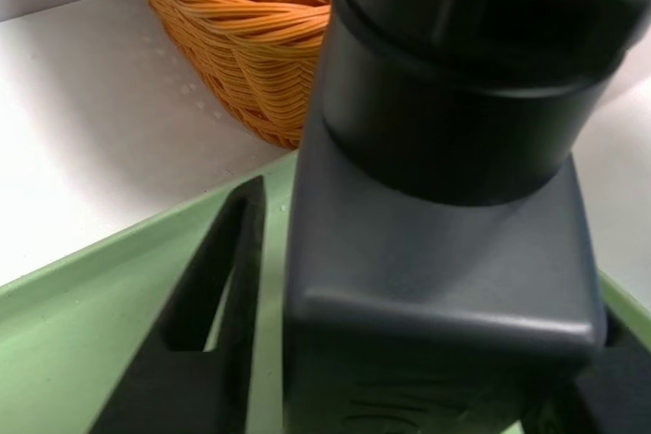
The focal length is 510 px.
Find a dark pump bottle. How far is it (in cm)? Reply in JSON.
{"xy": [447, 322], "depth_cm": 5.5}
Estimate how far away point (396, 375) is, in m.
0.06
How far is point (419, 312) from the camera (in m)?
0.06
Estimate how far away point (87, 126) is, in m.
0.21
